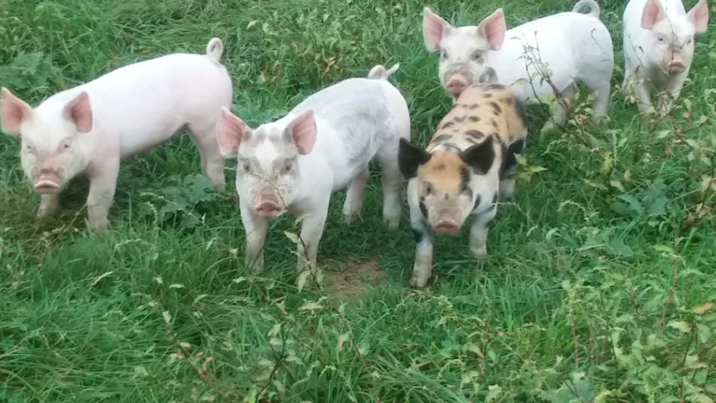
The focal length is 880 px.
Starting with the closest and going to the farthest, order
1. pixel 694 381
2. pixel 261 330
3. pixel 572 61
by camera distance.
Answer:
pixel 694 381, pixel 261 330, pixel 572 61

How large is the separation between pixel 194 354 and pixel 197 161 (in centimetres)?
171

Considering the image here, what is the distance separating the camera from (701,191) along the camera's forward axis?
4.08 m

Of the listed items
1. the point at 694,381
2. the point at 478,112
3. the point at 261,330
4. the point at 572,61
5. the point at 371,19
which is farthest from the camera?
the point at 371,19

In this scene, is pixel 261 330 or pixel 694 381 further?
pixel 261 330

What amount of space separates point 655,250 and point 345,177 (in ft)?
4.66

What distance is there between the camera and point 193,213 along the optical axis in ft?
14.0

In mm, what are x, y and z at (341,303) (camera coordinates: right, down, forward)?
(-59, 371, 3180)

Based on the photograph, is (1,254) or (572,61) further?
(572,61)

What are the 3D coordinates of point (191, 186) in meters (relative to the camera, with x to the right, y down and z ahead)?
(-0.83, -0.07, 4.37)

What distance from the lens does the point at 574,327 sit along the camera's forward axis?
306 centimetres

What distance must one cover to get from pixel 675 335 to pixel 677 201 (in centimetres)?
129

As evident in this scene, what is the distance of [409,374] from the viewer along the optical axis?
315cm

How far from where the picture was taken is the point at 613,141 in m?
4.34

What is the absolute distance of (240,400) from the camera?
297cm

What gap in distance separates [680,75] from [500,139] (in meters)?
1.74

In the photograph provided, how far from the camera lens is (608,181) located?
4.28 metres

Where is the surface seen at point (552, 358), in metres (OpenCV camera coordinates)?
(0.72, 0.58, 3.23)

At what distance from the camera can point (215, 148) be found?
455cm

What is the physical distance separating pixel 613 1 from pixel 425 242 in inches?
143

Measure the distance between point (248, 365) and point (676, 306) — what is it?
1.54m

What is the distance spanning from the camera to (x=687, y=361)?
2807mm

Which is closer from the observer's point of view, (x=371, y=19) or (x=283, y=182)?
(x=283, y=182)
